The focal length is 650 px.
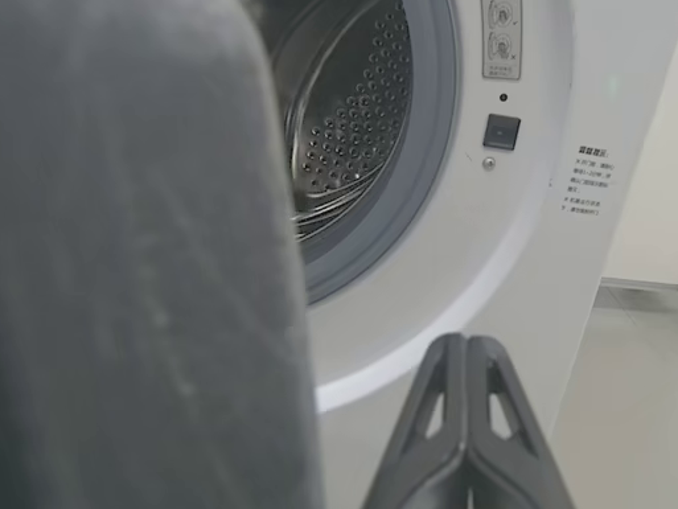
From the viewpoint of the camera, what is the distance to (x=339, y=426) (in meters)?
0.48

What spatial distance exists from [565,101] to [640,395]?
28.66 inches

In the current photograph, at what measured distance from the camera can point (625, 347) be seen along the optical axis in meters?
1.10

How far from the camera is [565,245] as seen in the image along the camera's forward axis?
435 mm

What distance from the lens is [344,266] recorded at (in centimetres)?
46.0

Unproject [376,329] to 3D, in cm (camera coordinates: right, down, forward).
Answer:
(2.7, 5.6, 47.9)

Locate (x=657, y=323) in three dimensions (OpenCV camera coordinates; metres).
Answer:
(0.621, 0.135, 1.194)

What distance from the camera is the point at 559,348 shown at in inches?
18.39

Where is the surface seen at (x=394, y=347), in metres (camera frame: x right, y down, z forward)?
(0.041, 0.069, 0.482)

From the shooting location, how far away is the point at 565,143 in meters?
0.40

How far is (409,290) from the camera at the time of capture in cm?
46.8

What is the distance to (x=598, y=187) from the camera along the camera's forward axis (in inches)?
16.46

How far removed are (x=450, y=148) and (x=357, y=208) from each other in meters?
0.08

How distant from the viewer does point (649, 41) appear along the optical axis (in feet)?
1.22
